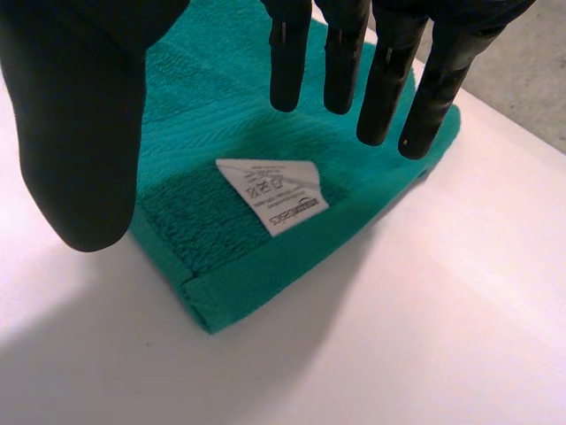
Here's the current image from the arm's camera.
Measured from the camera, the farther of point [548, 163] and point [550, 264] is point [548, 163].
The camera is separated from point [494, 169] by 33.6 centimetres.
Point [552, 32] is at a depth of 53.1 centimetres.
The distance between the camera and point [535, 128] comes out to 59.1 centimetres.
The z-distance from the camera to point [541, 42] is 54.2 centimetres.
